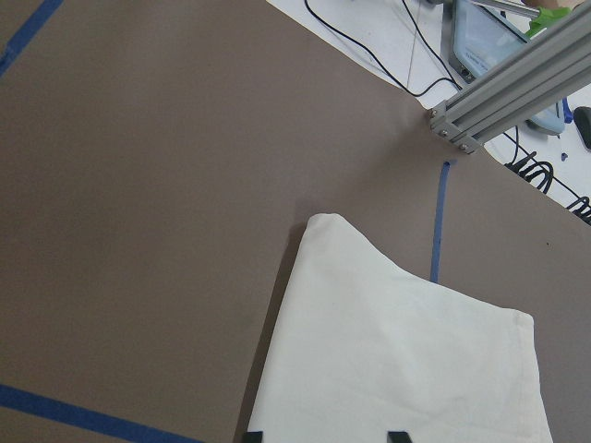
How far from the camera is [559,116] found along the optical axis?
870 mm

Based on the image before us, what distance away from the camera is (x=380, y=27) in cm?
71.0

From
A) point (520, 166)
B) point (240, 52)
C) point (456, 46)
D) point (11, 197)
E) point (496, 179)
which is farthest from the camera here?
point (456, 46)

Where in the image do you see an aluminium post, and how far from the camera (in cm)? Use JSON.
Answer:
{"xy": [517, 74], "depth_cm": 41.2}

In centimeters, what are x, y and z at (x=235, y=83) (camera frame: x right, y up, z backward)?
(-5.4, 12.5, -38.1)

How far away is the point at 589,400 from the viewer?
485 millimetres

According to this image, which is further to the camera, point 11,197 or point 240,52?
point 240,52

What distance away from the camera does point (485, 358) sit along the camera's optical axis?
0.42 metres

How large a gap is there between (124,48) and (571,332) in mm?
562

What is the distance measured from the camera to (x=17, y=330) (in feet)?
0.79

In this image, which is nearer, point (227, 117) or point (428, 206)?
point (227, 117)

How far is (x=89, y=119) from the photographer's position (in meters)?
0.30

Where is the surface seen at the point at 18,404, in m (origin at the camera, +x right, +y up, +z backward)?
(-0.150, -0.098, -0.231)

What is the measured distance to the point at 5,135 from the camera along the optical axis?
27.3 cm

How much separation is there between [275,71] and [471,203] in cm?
26.7

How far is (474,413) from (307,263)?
0.21 meters

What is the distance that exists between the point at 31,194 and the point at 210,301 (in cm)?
13.3

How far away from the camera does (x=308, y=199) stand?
1.241 ft
